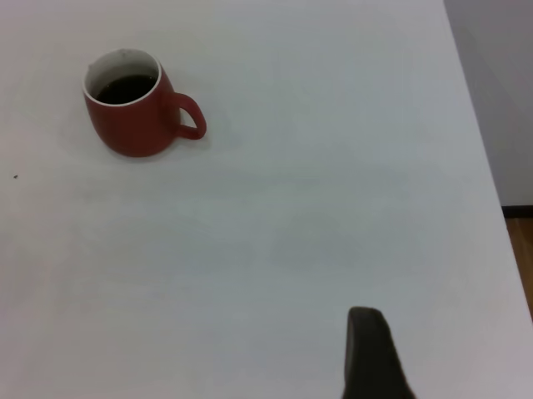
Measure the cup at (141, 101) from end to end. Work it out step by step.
Real size: about 11.6 cm
Edges: (124, 49), (158, 151)
Size in the image = sqrt((158 - 124)^2 + (151 - 49)^2) = 108 px
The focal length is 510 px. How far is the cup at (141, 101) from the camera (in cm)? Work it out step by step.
Depth = focal length * real size / size in the image = 510 * 11.6 / 108 = 54.8 cm
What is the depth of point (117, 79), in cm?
57.3
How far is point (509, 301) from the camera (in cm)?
49.2
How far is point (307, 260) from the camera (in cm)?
51.2
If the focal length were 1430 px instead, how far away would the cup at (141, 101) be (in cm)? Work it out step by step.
Depth = focal length * real size / size in the image = 1430 * 11.6 / 108 = 153.6 cm
